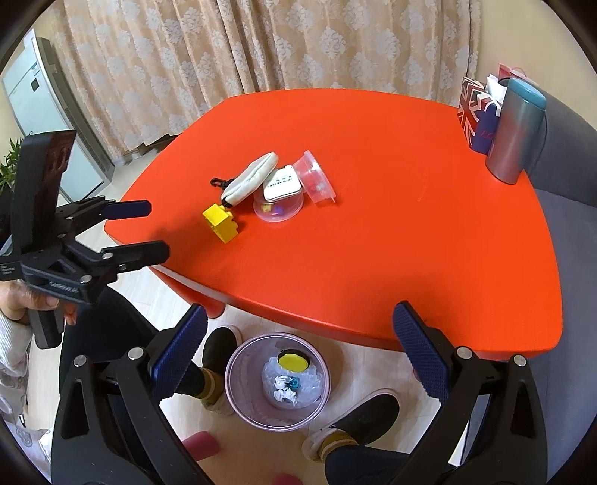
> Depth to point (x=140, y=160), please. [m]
1.58 meters
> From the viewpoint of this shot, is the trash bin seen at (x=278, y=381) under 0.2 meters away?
no
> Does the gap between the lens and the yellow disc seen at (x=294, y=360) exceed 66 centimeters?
no
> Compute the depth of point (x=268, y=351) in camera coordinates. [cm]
52 centimeters
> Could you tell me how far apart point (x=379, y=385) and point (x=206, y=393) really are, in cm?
45 centimeters
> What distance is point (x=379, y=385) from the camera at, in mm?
506 millimeters
